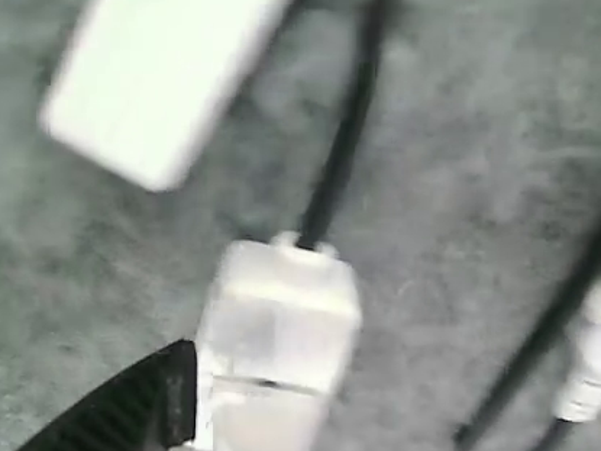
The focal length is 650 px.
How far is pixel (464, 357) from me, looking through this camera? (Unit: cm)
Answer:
roughly 15.7 centimetres
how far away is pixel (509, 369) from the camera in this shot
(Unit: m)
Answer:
roughly 0.159 metres
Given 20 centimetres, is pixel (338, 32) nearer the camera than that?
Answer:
yes
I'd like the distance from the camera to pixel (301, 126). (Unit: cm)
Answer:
roughly 12.3 centimetres
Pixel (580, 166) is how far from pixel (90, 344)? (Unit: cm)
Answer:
roughly 11.3 centimetres
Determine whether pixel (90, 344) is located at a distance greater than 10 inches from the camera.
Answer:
no
